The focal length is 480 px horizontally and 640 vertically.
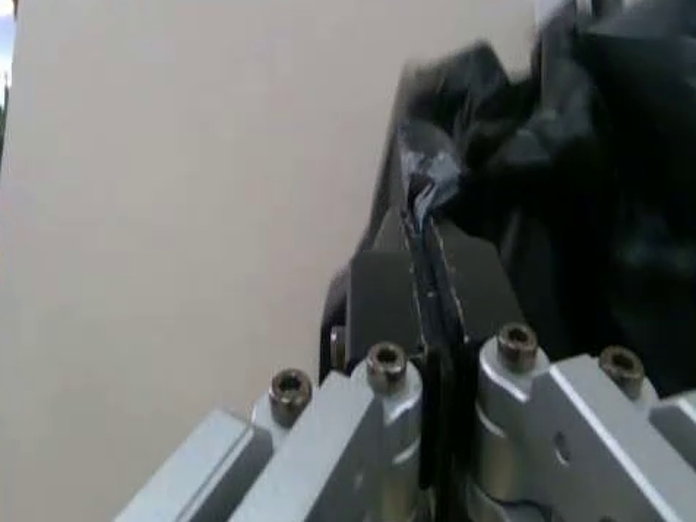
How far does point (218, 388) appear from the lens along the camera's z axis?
1.158ft

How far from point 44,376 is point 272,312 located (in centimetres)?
25.1

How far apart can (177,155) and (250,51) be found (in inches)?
3.51

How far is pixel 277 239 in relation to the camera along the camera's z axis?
341mm

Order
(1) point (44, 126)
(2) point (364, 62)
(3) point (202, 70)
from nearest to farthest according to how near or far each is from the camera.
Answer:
(2) point (364, 62) < (3) point (202, 70) < (1) point (44, 126)

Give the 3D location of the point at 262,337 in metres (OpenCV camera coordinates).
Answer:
(-0.061, 0.040, 0.340)

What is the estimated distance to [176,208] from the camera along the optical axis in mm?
386

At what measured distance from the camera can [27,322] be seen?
0.457m

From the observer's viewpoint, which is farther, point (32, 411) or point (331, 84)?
point (32, 411)

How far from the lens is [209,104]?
37.7 centimetres

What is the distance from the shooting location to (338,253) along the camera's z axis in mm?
319

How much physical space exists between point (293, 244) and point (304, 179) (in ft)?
0.117

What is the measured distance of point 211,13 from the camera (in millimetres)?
381

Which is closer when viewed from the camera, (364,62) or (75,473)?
(364,62)

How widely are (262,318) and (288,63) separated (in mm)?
140

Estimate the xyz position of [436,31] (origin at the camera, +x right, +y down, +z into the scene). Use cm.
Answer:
(5.7, -11.1, 30.0)

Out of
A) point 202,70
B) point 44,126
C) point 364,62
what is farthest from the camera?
point 44,126

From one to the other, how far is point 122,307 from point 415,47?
28.7 cm

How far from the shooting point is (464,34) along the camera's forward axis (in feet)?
0.958

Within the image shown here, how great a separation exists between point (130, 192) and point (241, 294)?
0.454 feet

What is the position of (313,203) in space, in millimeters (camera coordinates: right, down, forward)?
(-24, -30, 331)

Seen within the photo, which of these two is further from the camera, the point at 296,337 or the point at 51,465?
the point at 51,465

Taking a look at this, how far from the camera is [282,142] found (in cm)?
34.6
